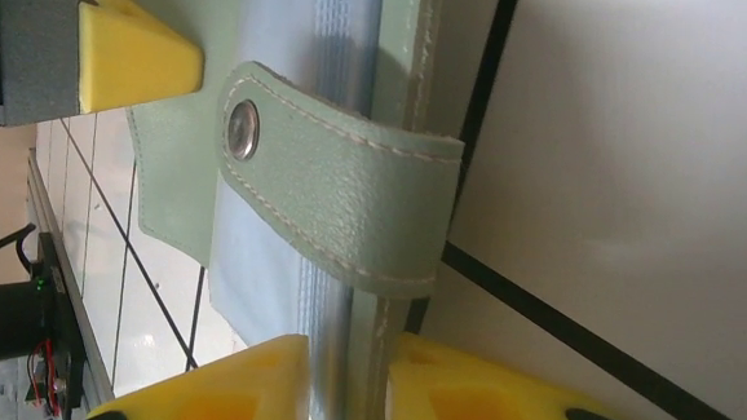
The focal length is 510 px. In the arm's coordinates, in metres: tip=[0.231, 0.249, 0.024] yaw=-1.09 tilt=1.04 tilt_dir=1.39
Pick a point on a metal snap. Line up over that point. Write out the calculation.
Metal snap: at (243, 126)
Where the gripper would land: (344, 359)
Gap right in the image ≈ 0.001 m
Gap up in the image ≈ 0.041 m
Image right, in the arm's axes = (cos(yaw), sin(yaw)) = (cos(-1.09), sin(-1.09)) = (0.462, -0.887)
Image up, in the arm's axes = (-sin(yaw), cos(yaw)) = (0.887, 0.462)
Move = gap right * image right + gap up * image up = 0.001 * (0.462, -0.887) + 0.041 * (0.887, 0.462) = (0.037, 0.018) m
Goal = tip + move = (0.231, 0.249) + (0.037, 0.018) = (0.268, 0.267) m
Length of the move = sqrt(0.037^2 + 0.018^2) = 0.041 m
Lined up before the move (within 0.02 m)? 0.041 >= 0.02, so no
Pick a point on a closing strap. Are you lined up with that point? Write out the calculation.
Closing strap: at (357, 191)
Where the gripper would land: (344, 359)
Gap right in the image ≈ 0.026 m
Gap up in the image ≈ 0.029 m
Image right, in the arm's axes = (cos(yaw), sin(yaw)) = (cos(-1.09), sin(-1.09)) = (0.462, -0.887)
Image up, in the arm's axes = (-sin(yaw), cos(yaw)) = (0.887, 0.462)
Move = gap right * image right + gap up * image up = 0.026 * (0.462, -0.887) + 0.029 * (0.887, 0.462) = (0.038, -0.010) m
Goal = tip + move = (0.231, 0.249) + (0.038, -0.010) = (0.269, 0.239) m
Length of the move = sqrt(0.038^2 + (-0.010)^2) = 0.039 m
Lined up (within 0.02 m)? 0.039 >= 0.02, so no
